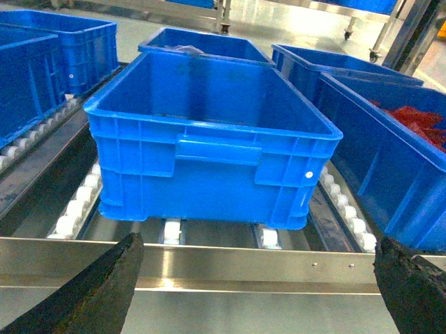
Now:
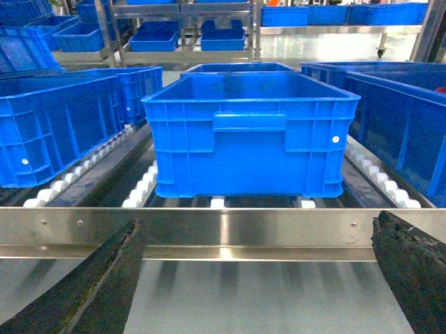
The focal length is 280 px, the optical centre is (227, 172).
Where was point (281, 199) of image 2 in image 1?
[241, 224]
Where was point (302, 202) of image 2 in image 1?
[264, 230]
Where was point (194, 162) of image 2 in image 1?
[149, 185]
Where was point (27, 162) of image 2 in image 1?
out of view
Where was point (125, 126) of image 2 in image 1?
[67, 97]
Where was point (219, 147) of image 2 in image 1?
[180, 172]
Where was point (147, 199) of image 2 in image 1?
[89, 212]
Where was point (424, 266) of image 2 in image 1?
on the gripper
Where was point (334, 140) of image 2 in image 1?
[308, 175]
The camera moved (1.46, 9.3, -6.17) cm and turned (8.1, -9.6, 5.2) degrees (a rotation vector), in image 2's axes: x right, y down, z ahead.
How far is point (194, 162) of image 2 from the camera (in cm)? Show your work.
In image 1: (149, 185)
Lens distortion: small
Corrected for the turn = (149, 185) rotated by (-8.1, 9.6, -5.2) degrees = (200, 229)
Disparity in y = 229 - 162 = 67 px
Pixels from centre = 229 - 172 = 57 px
Depth = (focal length · move down - pixels from centre · move ahead) / disparity = (280 · 9.3 - 57 · (-6.17)) / 67 = (2604 - (-351.69)) / 67 = 2955.69 / 67 = 44.1 cm
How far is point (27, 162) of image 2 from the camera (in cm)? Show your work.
In image 1: out of view, so can't triangulate
Depth ≈ 48.7 cm
